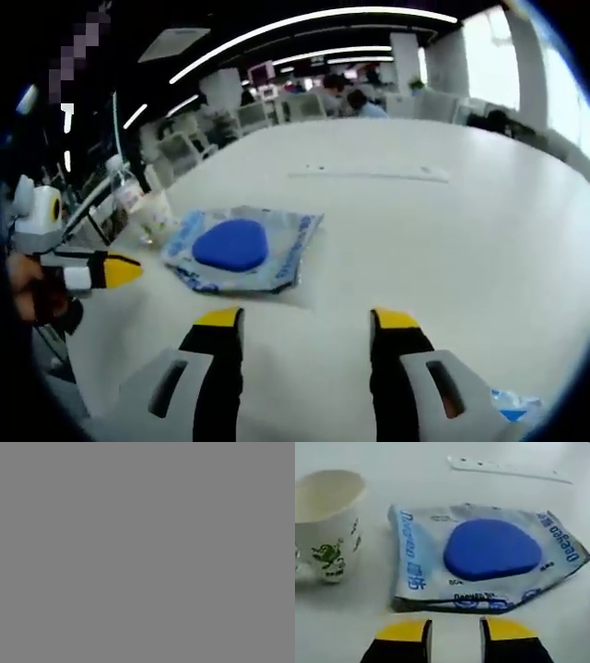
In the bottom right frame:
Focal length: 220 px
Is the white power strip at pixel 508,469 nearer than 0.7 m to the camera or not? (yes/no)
Yes
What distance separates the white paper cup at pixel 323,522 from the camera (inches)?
4.9 in
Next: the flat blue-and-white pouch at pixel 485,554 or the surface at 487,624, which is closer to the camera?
The surface at 487,624
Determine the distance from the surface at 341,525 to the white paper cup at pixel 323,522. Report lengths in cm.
1.5 cm
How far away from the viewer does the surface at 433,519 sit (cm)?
23.8 cm
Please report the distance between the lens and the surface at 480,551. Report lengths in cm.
21.7 cm
